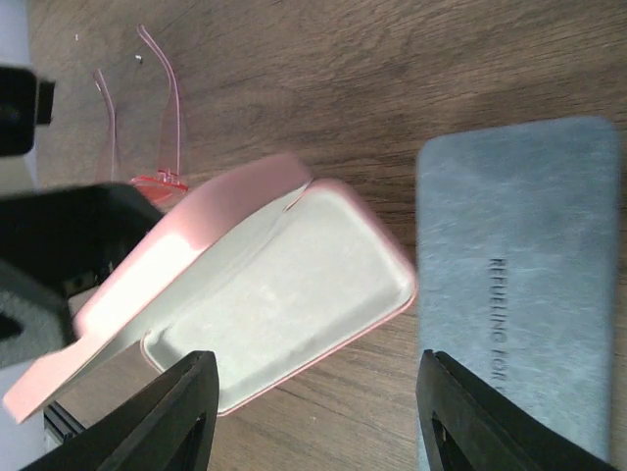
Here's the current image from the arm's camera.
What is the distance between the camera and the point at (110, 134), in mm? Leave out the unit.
437
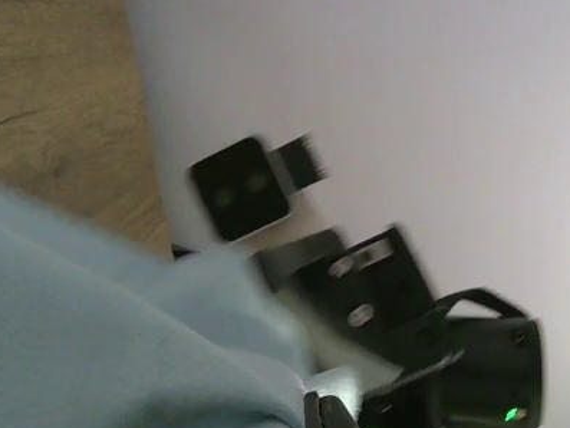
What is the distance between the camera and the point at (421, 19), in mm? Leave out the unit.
573
